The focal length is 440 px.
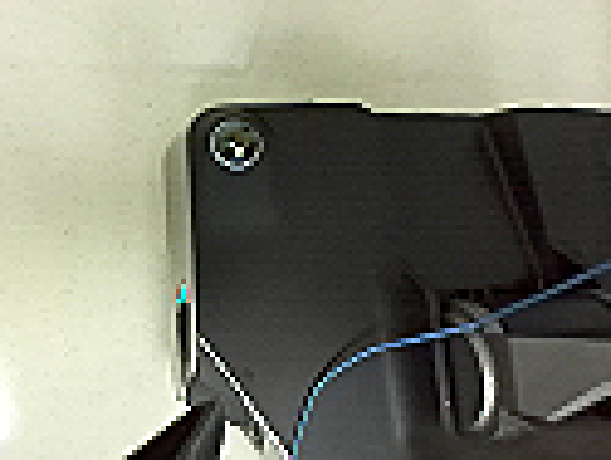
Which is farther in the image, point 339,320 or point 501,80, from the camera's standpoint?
point 501,80

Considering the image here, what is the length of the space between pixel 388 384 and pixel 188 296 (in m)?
0.214

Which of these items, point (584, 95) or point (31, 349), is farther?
point (584, 95)

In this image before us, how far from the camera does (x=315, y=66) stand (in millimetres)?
834

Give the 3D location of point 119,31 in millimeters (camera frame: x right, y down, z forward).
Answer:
(-316, -337, 740)

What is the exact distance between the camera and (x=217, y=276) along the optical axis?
43.7 centimetres

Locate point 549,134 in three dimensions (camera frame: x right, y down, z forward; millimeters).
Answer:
(313, -123, 586)

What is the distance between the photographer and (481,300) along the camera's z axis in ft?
1.467

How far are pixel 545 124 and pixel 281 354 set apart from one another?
0.450 meters

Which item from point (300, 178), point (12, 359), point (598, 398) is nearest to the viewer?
point (598, 398)

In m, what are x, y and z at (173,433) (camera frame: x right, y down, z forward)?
(-0.033, 0.051, 0.110)

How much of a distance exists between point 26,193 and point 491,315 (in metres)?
0.672

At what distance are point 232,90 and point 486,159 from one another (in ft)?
1.435

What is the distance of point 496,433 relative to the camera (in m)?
0.368

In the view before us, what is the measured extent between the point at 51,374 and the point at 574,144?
2.618 ft

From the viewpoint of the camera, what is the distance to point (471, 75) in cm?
93.2

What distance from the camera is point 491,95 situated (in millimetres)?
939

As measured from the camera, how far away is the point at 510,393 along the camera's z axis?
36.7cm

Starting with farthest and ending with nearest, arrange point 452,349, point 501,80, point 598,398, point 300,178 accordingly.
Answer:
point 501,80 → point 300,178 → point 452,349 → point 598,398

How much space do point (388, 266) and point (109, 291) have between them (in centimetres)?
45.1

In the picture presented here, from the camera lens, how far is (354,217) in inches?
18.91

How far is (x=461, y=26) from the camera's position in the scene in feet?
3.091
